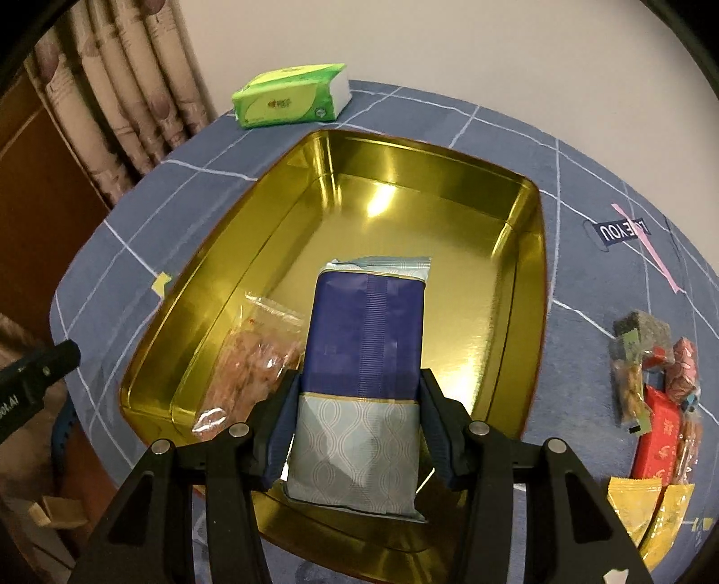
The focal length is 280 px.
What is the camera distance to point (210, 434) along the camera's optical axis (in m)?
0.12

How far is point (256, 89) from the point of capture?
0.25m

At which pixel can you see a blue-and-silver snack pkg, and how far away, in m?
(364, 333), 0.118 m

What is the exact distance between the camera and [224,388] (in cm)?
13.1

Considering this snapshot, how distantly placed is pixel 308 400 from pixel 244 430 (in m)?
0.03

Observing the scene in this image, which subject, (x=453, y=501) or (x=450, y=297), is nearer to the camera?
(x=453, y=501)

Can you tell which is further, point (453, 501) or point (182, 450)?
point (453, 501)

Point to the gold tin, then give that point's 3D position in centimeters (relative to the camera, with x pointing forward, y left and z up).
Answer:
(405, 215), at (20.0, -3.5, 6.8)

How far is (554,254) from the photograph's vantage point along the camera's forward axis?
181mm

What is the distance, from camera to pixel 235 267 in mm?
167

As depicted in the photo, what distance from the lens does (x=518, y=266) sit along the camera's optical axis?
0.17 m

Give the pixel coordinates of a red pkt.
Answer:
[661, 440]

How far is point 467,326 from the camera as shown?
15.8 cm

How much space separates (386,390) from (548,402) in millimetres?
110

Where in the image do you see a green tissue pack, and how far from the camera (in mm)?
(292, 100), 259 mm

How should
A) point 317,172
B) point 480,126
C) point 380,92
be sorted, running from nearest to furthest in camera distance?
point 317,172
point 480,126
point 380,92

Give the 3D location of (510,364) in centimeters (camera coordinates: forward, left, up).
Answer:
(12.9, -8.0, -3.1)

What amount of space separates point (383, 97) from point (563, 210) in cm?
28.9

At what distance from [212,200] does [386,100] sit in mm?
273

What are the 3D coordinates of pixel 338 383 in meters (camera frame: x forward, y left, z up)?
(0.108, 0.008, -0.031)

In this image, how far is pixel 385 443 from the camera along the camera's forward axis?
98 millimetres
